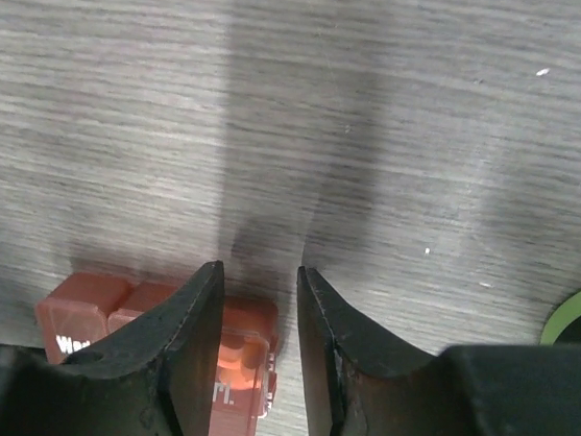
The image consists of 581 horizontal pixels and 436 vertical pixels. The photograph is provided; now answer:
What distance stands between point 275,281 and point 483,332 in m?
0.07

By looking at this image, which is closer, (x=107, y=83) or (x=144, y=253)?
(x=107, y=83)

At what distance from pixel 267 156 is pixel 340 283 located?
0.165ft

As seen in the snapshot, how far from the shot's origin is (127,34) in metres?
0.13

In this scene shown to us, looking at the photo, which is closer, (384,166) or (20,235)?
(384,166)

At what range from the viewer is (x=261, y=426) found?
0.20 metres

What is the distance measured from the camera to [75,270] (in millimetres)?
174

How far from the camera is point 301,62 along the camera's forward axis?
0.12 m

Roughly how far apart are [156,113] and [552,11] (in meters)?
0.11

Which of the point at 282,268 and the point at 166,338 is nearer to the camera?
the point at 166,338

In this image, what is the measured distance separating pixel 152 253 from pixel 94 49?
0.07 meters

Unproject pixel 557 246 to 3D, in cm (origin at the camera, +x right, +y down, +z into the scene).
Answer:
(7.8, 0.8, 13.6)

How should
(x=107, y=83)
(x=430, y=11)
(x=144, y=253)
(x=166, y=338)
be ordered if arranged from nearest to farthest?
1. (x=166, y=338)
2. (x=430, y=11)
3. (x=107, y=83)
4. (x=144, y=253)

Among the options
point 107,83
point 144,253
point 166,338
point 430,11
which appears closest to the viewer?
point 166,338

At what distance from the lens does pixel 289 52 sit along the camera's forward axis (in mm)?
125

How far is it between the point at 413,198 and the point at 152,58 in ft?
0.29

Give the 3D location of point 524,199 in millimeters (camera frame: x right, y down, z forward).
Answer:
(66, -5, 132)

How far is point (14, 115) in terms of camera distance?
14.8 centimetres

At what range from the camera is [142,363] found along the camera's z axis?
0.07 m

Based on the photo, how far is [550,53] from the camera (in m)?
0.11

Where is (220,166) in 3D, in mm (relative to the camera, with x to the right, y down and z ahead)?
(-23, -16, 143)

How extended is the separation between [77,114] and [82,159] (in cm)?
1.6

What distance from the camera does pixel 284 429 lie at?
7.59 inches
